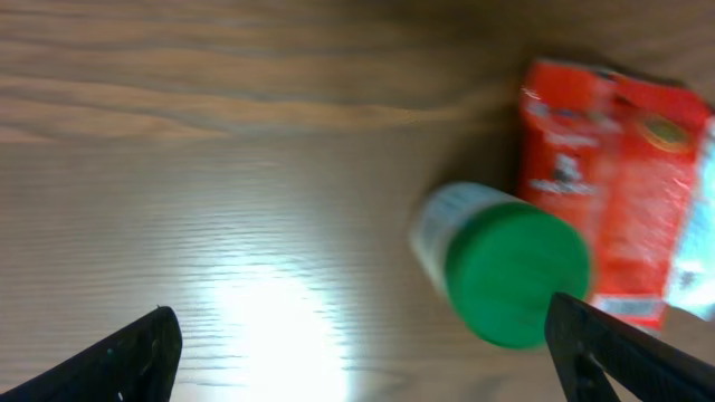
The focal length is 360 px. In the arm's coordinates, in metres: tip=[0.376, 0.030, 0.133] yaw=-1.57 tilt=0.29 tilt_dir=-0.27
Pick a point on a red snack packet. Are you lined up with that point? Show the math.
Red snack packet: pixel (617, 124)
Going straight down, the gripper lands at: (337, 220)
Offset right in the picture ≈ 0.166 m
Offset up in the picture ≈ 0.063 m
Picture right, in the arm's axes = (cos(yaw), sin(yaw)) = (cos(-1.57), sin(-1.57)) = (0.001, -1.000)
Picture up, in the arm's axes = (-sin(yaw), cos(yaw)) = (1.000, 0.001)
Move = offset right × picture right + offset up × picture up = 0.166 × (0.001, -1.000) + 0.063 × (1.000, 0.001) = (0.063, -0.166) m
Goal = tip + move = (0.376, 0.030) + (0.063, -0.166) = (0.439, -0.136) m
Distance to move = √(0.063² + (-0.166)²) = 0.178 m
Lined up (within 0.02 m)? 0.178 ≥ 0.02, so no
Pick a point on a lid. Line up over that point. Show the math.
Lid: pixel (517, 255)
Going straight down, the gripper lands at: (337, 220)
Offset right in the picture ≈ 0.079 m
Offset up in the picture ≈ 0.000 m
Picture right, in the arm's axes = (cos(yaw), sin(yaw)) = (cos(-1.57), sin(-1.57)) = (0.001, -1.000)
Picture up, in the arm's axes = (-sin(yaw), cos(yaw)) = (1.000, 0.001)
Move = offset right × picture right + offset up × picture up = 0.079 × (0.001, -1.000) + 0.000 × (1.000, 0.001) = (0.000, -0.079) m
Goal = tip + move = (0.376, 0.030) + (0.000, -0.079) = (0.376, -0.049) m
Distance to move = √(0.000² + (-0.079)²) = 0.079 m
Lined up to begin with (within 0.02 m)? 0.079 ≥ 0.02, so no
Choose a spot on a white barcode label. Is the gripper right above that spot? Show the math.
White barcode label: pixel (641, 307)
Going straight down, the gripper lands at: (337, 220)
Offset right in the picture ≈ 0.196 m
Offset up in the picture ≈ -0.053 m
Picture right, in the arm's axes = (cos(yaw), sin(yaw)) = (cos(-1.57), sin(-1.57)) = (0.001, -1.000)
Picture up, in the arm's axes = (-sin(yaw), cos(yaw)) = (1.000, 0.001)
Move = offset right × picture right + offset up × picture up = 0.196 × (0.001, -1.000) + (-0.053) × (1.000, 0.001) = (-0.053, -0.196) m
Goal = tip + move = (0.376, 0.030) + (-0.053, -0.196) = (0.323, -0.166) m
Distance to move = √((-0.053)² + (-0.196)²) = 0.203 m
Lined up (within 0.02 m)? 0.203 ≥ 0.02, so no
